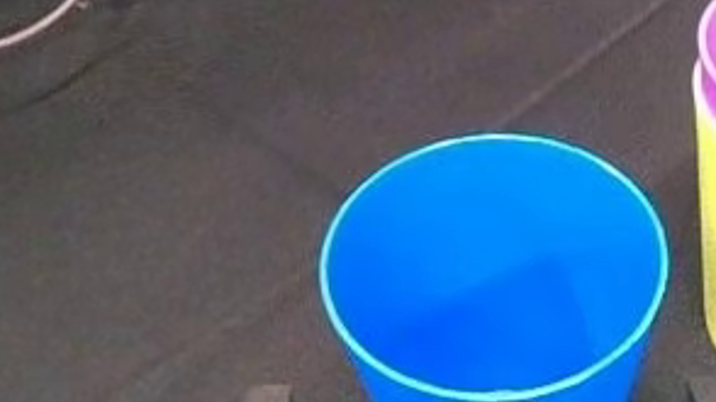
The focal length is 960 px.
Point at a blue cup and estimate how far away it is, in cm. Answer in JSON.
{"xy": [498, 261], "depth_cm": 22.1}
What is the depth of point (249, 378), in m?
0.26
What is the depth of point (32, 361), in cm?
27.0
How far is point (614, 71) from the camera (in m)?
0.34
